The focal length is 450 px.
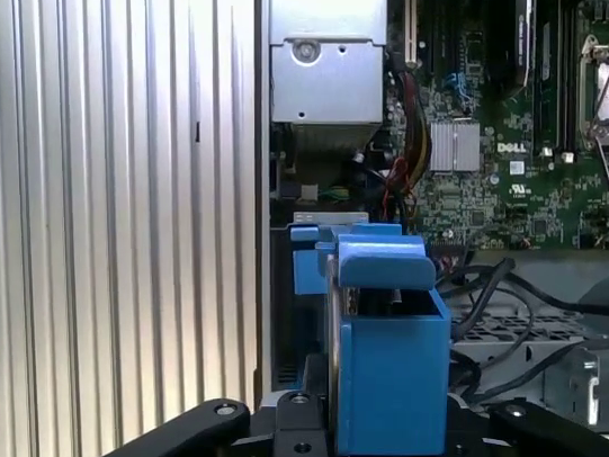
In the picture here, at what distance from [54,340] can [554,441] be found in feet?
1.435

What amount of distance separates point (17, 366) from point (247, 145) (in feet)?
0.967

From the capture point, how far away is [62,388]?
41.3cm

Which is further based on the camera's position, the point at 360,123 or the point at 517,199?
the point at 517,199

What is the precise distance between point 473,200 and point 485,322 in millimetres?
108

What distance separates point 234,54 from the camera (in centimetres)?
41.6

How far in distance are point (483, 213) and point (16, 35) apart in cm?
45.2

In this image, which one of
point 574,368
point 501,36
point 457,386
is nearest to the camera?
point 574,368

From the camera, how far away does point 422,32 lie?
38.8 cm

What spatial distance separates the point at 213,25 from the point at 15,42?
0.179 m

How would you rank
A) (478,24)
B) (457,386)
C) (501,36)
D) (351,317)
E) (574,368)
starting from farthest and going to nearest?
(478,24)
(501,36)
(457,386)
(574,368)
(351,317)

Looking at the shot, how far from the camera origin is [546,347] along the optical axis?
1.039 ft

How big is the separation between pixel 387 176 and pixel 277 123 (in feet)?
0.398

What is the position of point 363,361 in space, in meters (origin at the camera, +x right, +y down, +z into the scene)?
(0.012, 0.027, 0.091)

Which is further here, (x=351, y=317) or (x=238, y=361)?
(x=238, y=361)

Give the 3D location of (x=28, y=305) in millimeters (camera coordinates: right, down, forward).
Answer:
(-256, 72, 417)

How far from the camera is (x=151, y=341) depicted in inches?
16.38

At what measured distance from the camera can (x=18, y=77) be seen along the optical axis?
0.412 metres

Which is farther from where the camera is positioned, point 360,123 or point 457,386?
point 457,386

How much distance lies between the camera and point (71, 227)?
41.4 cm

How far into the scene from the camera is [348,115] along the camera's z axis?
0.821ft

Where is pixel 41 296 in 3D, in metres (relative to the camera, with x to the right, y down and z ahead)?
(-0.241, 0.062, 0.412)

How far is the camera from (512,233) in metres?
0.389
